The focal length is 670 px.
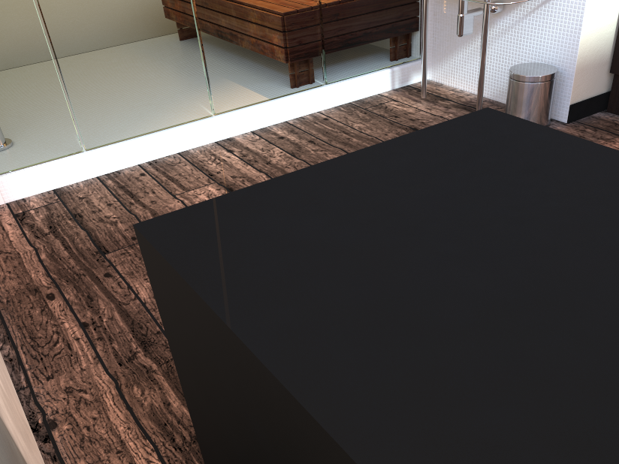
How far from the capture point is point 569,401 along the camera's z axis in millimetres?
696

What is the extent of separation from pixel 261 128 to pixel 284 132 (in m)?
0.15

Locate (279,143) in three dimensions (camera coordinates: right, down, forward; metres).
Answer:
(-0.15, -0.45, 3.38)

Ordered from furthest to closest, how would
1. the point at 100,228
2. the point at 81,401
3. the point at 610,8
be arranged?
1. the point at 610,8
2. the point at 100,228
3. the point at 81,401

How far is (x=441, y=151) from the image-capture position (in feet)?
4.11

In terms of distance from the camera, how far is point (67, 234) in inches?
107

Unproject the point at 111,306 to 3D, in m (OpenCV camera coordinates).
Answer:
(-0.68, 0.26, 2.26)

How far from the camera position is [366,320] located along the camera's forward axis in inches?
32.8

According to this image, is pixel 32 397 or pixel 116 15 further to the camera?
pixel 116 15

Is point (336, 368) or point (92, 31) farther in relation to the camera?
point (92, 31)

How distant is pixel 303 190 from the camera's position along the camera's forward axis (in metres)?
1.16

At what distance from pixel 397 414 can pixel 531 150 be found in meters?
0.70

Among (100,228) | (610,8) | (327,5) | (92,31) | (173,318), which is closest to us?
(173,318)

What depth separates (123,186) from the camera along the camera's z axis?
10.1 feet

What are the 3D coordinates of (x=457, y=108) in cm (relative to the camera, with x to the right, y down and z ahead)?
(80, -67, 362)

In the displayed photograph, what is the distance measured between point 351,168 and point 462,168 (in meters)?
0.20

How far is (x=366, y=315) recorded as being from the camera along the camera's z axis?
2.76 ft

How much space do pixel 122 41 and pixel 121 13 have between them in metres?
0.12

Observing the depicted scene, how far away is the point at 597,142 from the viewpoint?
3111 mm

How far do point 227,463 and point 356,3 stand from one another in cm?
292

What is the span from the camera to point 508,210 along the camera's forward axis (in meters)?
1.04

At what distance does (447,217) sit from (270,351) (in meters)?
0.39
